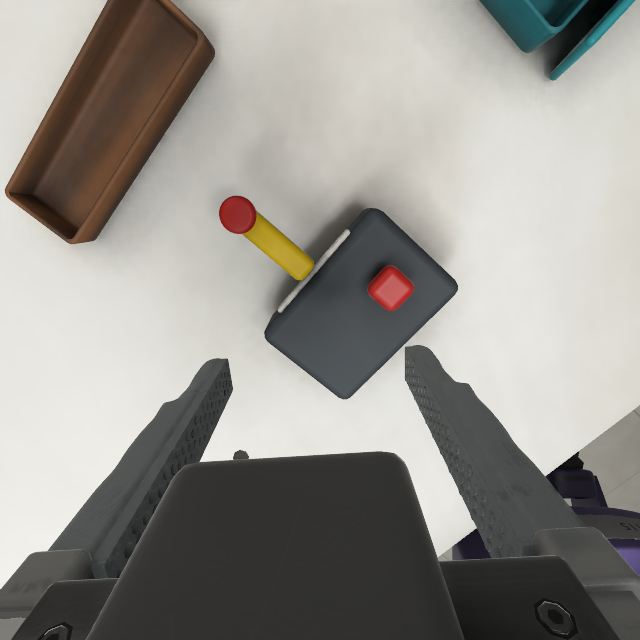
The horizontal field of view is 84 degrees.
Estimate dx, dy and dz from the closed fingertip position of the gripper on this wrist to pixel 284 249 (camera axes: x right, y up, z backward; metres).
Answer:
(-0.022, 0.070, -0.071)

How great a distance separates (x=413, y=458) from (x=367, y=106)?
322 mm

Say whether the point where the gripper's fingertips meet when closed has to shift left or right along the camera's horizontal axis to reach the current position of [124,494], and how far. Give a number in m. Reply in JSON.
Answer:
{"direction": "left", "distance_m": 0.046}

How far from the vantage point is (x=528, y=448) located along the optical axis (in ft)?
1.177

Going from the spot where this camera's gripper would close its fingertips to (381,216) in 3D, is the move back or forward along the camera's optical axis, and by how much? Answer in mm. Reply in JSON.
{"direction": "forward", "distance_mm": 78}

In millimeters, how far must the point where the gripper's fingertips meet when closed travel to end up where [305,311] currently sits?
103

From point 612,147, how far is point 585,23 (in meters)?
0.088

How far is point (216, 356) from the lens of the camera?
1.092 feet

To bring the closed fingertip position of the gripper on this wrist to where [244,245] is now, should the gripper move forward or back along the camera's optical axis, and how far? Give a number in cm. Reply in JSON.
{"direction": "forward", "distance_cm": 13.4}

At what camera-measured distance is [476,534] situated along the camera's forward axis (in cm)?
60.7

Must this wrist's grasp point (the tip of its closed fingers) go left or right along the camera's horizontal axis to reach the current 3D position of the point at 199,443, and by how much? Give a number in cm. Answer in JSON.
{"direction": "left", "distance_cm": 4.0}

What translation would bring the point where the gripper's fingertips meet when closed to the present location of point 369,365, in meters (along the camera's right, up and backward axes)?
(0.040, -0.013, -0.111)

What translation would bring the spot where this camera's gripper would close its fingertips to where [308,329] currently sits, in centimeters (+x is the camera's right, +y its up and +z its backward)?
(-0.7, 1.5, -10.3)

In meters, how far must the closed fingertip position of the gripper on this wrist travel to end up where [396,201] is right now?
0.180

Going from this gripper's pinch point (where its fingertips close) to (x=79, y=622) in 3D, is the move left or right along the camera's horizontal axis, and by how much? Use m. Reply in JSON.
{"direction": "left", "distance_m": 0.033}

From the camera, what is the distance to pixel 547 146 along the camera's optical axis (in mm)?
274

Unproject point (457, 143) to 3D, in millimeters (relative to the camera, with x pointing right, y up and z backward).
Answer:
(106, 135, -274)

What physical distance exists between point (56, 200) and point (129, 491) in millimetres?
295

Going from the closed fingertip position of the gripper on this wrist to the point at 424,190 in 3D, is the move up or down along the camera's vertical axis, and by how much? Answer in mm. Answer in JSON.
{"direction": "up", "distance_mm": 126}

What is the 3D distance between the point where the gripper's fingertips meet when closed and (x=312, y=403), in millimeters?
189
